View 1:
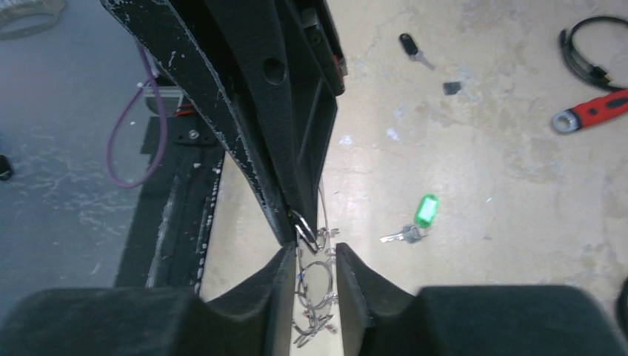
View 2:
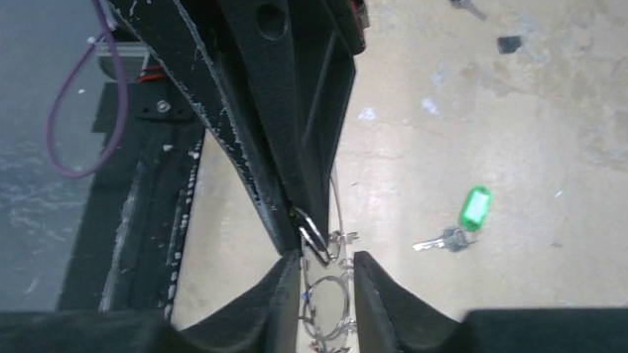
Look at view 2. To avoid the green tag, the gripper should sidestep left.
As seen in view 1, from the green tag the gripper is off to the left.
